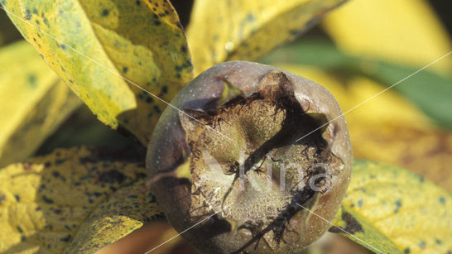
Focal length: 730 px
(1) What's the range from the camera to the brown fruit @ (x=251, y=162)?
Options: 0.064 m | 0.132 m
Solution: 0.132 m
